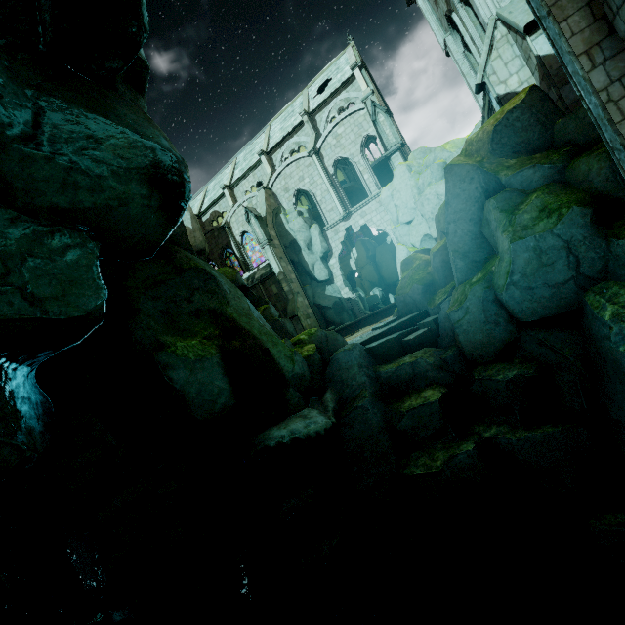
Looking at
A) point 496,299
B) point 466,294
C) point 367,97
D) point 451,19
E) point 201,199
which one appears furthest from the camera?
point 201,199

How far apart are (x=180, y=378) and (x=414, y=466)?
19.0ft

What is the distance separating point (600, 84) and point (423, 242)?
13.8 meters

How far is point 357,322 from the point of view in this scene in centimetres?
2048

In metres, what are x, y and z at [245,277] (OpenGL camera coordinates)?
(-6.30, 3.26, -29.42)

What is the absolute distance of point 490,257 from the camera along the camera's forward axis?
8.46m

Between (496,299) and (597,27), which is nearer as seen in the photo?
(597,27)

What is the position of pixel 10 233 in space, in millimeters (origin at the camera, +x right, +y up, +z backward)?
(-4866, 1266, -5031)

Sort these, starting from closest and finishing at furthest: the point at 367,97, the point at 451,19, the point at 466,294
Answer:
1. the point at 466,294
2. the point at 451,19
3. the point at 367,97

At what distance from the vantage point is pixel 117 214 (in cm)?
656

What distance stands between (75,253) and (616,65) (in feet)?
32.8

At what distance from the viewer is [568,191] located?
6.69m

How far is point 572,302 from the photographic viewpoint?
6531 mm

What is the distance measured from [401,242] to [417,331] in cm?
1133

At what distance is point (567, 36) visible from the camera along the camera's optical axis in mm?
5367

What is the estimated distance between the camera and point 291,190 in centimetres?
2920

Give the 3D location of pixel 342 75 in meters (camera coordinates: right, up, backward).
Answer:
(2.87, 22.79, -30.08)

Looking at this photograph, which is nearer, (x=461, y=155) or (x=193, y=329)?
(x=193, y=329)

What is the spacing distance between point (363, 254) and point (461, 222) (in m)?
32.7

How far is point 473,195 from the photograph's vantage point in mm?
8555

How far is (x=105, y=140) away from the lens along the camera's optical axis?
246 inches

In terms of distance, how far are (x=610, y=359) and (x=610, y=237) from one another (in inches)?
89.2

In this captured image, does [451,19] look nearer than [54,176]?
No
